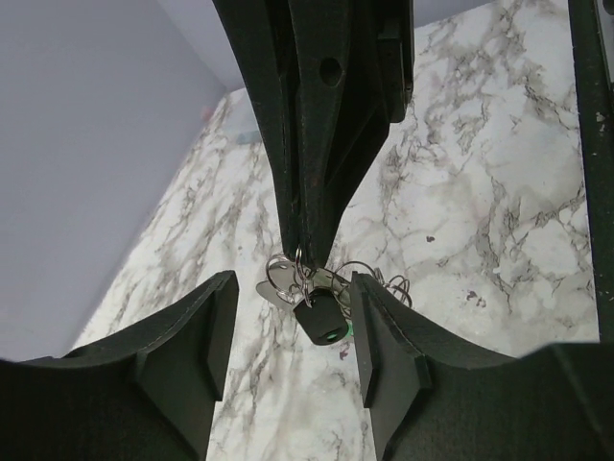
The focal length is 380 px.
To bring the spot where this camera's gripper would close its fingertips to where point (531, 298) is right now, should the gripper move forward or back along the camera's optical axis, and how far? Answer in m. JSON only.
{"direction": "forward", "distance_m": 0.170}

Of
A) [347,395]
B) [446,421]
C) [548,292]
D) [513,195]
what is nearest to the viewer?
[446,421]

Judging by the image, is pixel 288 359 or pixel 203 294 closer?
pixel 203 294

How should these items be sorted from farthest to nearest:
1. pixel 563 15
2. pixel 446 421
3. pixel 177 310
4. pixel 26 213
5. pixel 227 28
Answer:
pixel 26 213 > pixel 563 15 > pixel 227 28 > pixel 177 310 > pixel 446 421

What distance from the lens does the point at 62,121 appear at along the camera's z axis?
63.0 centimetres

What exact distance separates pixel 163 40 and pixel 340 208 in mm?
813

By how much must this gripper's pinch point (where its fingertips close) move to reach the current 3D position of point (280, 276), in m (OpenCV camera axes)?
(-0.008, 0.002, 0.038)

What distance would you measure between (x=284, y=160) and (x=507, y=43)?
522 mm

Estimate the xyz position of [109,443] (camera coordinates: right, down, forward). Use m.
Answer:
(-0.033, 0.035, 0.062)

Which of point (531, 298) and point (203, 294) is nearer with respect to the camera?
point (203, 294)

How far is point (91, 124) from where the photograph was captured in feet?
2.197

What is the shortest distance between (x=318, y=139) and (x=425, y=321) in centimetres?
7.8

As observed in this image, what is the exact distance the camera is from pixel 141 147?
75.3cm

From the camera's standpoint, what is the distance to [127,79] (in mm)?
729

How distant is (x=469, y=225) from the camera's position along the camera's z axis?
1.271 ft

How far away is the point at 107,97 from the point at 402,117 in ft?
2.278

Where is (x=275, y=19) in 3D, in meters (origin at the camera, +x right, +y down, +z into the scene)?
(-0.012, -0.073, 0.127)

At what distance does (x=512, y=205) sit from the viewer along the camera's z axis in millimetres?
376

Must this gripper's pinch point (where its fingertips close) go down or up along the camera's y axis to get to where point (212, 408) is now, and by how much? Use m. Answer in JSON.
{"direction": "down", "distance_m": 0.035}

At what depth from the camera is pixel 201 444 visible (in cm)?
10.4

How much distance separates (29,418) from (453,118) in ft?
1.717

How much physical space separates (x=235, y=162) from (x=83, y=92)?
0.290m

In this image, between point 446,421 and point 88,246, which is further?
point 88,246

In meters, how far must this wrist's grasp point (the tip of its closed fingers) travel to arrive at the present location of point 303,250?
0.021

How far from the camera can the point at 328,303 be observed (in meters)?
0.185

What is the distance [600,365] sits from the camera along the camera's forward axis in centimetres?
3.3

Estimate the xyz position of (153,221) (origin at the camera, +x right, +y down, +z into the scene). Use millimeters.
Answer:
(-306, -27, 734)
